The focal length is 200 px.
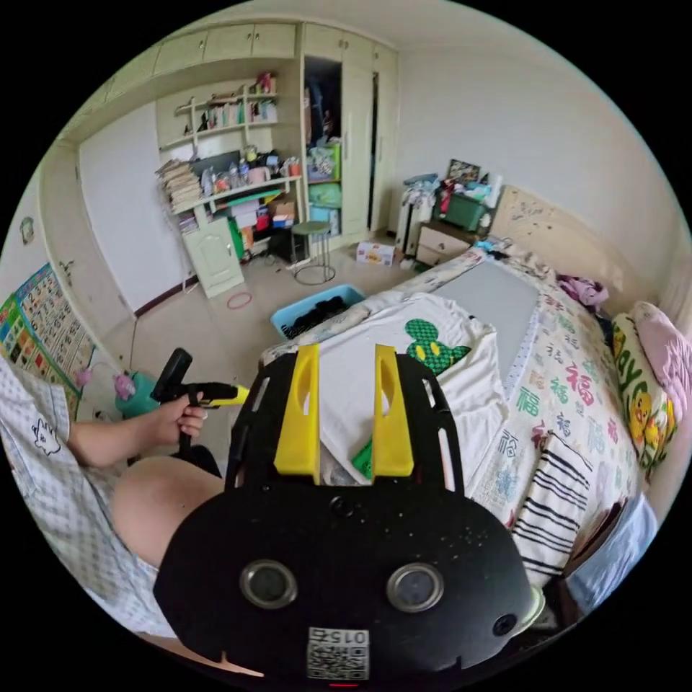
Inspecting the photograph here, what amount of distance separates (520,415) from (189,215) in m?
2.757

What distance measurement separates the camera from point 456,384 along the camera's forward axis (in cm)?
61.2

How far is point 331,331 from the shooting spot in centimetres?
76.8

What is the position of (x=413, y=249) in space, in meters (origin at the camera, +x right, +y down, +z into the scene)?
(0.768, -1.234, 2.208)

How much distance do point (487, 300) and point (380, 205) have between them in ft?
7.865

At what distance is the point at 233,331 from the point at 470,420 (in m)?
1.775

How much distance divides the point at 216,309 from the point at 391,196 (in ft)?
9.177

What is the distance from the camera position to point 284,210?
189.7cm

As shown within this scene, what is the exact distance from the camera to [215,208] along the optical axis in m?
1.411

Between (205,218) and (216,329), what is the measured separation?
1078mm

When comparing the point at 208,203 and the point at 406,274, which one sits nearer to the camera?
the point at 208,203

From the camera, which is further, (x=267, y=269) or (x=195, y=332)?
(x=267, y=269)

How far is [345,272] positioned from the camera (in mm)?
2155

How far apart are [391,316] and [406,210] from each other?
1.933 meters

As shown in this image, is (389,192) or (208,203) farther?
(389,192)

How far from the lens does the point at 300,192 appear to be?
1809 millimetres

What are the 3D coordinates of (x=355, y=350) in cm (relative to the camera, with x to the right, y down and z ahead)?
(1.9, -0.8, 69.6)

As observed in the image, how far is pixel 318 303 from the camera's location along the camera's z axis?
4.426ft

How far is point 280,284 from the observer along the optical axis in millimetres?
2030

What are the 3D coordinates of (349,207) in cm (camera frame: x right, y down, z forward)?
(0.9, -187.7, 227.7)

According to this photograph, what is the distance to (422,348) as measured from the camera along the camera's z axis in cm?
71.4
